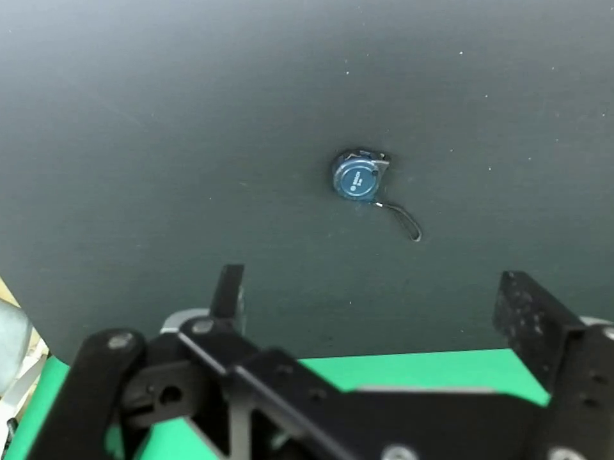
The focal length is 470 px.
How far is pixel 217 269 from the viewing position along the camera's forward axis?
2.318 ft

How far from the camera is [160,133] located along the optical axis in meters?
0.578

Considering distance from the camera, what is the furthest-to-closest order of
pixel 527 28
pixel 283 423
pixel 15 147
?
pixel 15 147 > pixel 527 28 > pixel 283 423

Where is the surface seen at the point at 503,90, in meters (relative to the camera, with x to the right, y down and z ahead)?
(0.218, -0.156, 0.537)

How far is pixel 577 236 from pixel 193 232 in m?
0.528

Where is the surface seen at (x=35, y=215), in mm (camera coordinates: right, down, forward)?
(-390, -21, 658)

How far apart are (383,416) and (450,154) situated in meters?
0.542

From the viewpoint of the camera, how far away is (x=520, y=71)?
0.524 meters

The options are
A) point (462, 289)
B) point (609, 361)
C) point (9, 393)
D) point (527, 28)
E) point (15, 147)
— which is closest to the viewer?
point (609, 361)

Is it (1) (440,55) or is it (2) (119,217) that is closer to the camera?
(1) (440,55)

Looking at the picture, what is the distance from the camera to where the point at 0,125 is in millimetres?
578

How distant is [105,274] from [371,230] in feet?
1.362

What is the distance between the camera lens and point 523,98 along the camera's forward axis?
541 millimetres

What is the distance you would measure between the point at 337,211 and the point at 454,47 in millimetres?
242

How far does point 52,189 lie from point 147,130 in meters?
0.174

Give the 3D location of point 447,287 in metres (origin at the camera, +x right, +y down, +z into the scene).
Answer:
(0.211, 0.086, 0.718)

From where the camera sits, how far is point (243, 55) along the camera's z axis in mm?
521

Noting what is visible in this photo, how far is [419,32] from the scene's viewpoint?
0.503 metres

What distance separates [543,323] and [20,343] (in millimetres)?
1548

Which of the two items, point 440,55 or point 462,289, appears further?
point 462,289

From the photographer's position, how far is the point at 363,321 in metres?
0.767

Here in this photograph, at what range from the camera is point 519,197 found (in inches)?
24.30

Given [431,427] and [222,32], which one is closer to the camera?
[431,427]
